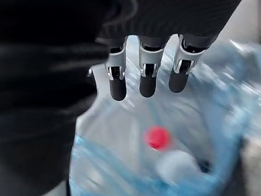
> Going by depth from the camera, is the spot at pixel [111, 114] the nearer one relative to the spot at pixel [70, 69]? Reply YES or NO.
NO.
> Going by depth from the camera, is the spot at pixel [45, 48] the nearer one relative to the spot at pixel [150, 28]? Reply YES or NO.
YES.
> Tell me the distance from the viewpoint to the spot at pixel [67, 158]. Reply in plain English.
Measured from the camera, the spot at pixel [67, 158] is 0.072 m away.
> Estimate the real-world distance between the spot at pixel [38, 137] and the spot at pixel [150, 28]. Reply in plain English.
Straight-line distance, the spot at pixel [38, 137] to the spot at pixel [150, 28]: 0.056 m.
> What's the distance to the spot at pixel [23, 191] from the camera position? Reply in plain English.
In this image, the depth of the spot at pixel [23, 191] is roughly 0.064 m.
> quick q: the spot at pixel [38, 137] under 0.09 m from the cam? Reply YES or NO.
YES.
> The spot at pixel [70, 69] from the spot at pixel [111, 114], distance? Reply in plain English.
The 3D distance between the spot at pixel [70, 69] and the spot at pixel [111, 114] comes to 0.279 m.
